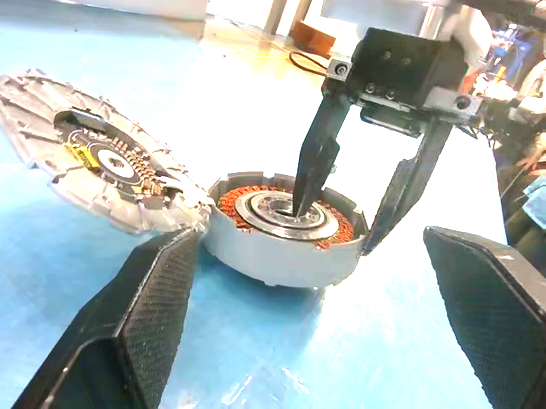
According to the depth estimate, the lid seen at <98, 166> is 13.9 centimetres from the camera.
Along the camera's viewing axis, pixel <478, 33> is 12.8 centimetres out.
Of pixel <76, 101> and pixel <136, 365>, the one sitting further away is pixel <76, 101>.
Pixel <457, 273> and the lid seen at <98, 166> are 13.7 centimetres apart.
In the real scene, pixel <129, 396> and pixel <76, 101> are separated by 14.7 centimetres, point to point.
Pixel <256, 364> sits 15.5 centimetres from the camera.
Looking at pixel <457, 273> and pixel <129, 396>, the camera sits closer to pixel <129, 396>.
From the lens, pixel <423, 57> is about 14.4 centimetres away.
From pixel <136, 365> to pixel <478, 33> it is 15.8 centimetres.
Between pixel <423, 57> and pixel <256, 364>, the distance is 15.8 centimetres.
